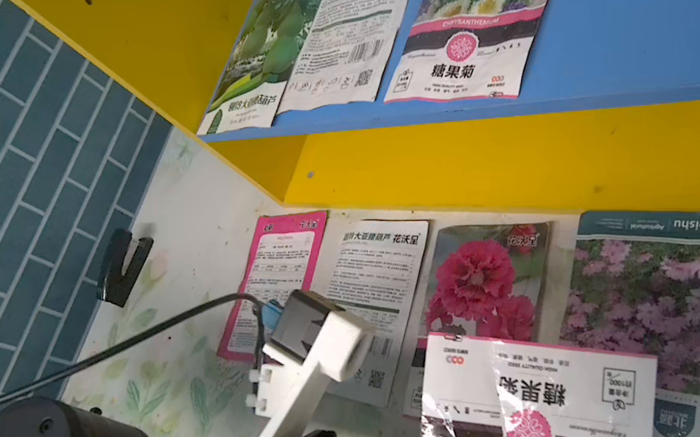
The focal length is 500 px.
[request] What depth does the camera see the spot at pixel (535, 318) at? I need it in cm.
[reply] ~39.4 centimetres
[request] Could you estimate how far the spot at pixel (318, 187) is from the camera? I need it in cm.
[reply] ~60.9 centimetres
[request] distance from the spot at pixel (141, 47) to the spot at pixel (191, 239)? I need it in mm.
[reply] ~293 millimetres
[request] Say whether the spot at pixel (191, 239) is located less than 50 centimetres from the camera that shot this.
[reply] no
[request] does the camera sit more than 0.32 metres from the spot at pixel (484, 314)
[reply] yes
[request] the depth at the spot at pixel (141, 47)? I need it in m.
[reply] ~0.496 metres
